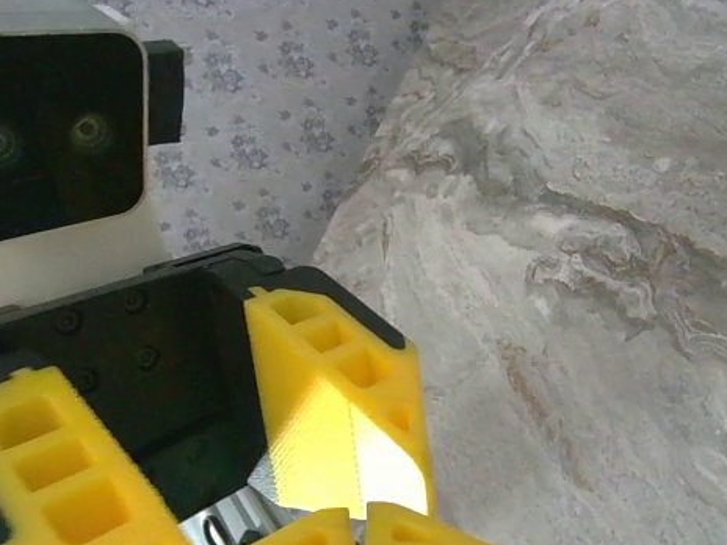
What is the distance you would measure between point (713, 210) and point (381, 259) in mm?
295

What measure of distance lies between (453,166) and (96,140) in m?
0.448

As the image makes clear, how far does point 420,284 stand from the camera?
52.2 cm

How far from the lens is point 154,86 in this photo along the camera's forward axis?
138 millimetres

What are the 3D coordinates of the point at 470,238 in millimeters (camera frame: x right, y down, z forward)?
(86, -27, 498)

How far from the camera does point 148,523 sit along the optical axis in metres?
0.090

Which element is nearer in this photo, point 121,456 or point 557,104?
point 121,456

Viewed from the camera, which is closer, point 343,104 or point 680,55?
point 680,55

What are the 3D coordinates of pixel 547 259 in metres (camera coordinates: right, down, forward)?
(0.128, -0.009, 0.428)

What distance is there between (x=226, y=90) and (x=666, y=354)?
519 mm

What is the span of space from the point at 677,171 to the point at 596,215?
5.5 centimetres

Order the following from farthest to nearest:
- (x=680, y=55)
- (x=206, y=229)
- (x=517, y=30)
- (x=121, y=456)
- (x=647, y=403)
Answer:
(x=206, y=229) → (x=517, y=30) → (x=680, y=55) → (x=647, y=403) → (x=121, y=456)

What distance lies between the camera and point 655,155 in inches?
15.61

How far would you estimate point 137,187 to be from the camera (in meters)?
0.146

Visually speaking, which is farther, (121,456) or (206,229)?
(206,229)

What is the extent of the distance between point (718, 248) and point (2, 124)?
34.6cm

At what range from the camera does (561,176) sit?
0.450 m

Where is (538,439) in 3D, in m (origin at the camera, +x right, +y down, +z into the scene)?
(0.108, 0.103, 0.374)

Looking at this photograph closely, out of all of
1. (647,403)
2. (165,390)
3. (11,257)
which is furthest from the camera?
(647,403)

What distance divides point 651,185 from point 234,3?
47.3 centimetres

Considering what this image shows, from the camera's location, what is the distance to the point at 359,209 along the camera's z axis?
65.0 centimetres

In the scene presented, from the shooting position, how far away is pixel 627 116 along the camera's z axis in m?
0.427

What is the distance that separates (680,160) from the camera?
38.1 cm
